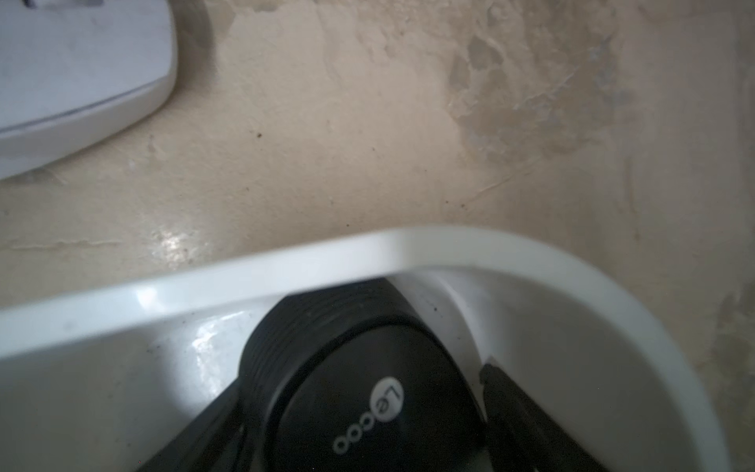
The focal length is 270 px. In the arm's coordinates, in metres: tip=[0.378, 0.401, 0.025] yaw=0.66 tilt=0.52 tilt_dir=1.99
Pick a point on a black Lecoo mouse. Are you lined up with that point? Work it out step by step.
Black Lecoo mouse: at (360, 388)
Spot straight below the gripper: (374, 385)
Gap right in the picture ~ -0.008 m
Gap up in the picture ~ 0.015 m
Picture right, in the arm's axes = (cos(yaw), sin(yaw)) = (cos(0.66), sin(0.66)) = (0.790, 0.613)
Picture up, in the arm's axes = (-sin(yaw), cos(yaw)) = (-0.613, 0.790)
Move = gap right * picture right + gap up * picture up = -0.008 * (0.790, 0.613) + 0.015 * (-0.613, 0.790) = (-0.016, 0.007) m
New position = tip + move = (0.378, 0.401) + (-0.016, 0.007) = (0.362, 0.408) m
Distance to move = sqrt((-0.016)**2 + 0.007**2) = 0.017 m
Lined up (within 0.02 m)? 0.017 < 0.02, so yes
